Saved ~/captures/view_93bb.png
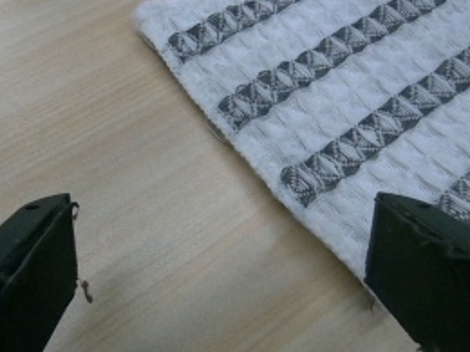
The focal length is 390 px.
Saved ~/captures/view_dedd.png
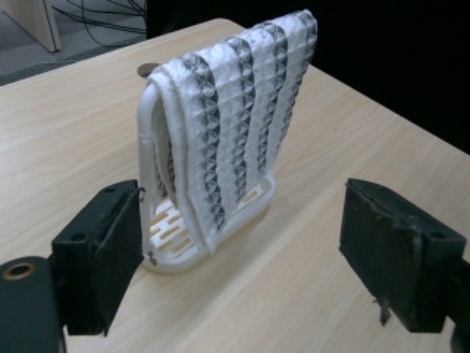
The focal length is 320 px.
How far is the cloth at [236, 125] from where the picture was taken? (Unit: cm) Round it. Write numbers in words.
Twenty centimetres.
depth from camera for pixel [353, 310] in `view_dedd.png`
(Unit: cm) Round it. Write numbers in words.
Thirty centimetres.
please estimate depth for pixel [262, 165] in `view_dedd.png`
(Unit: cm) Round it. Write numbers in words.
Twenty-eight centimetres.
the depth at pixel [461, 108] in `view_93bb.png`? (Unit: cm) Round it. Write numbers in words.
Sixteen centimetres.
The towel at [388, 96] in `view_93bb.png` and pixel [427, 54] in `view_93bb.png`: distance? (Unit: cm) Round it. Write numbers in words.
Three centimetres.
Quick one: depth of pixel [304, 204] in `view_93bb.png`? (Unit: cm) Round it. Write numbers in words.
Thirteen centimetres.
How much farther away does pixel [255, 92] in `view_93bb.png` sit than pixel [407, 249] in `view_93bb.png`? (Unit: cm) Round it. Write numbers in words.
Seven centimetres.
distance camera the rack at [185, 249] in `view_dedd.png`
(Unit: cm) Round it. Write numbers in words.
Twenty-nine centimetres.
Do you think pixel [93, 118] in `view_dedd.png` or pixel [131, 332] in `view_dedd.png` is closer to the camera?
Pixel [131, 332] in `view_dedd.png`.
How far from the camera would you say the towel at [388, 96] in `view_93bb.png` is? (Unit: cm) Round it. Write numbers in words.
Sixteen centimetres.
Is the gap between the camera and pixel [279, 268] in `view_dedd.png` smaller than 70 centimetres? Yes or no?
Yes.
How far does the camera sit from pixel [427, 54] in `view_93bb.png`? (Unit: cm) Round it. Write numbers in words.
Seventeen centimetres.
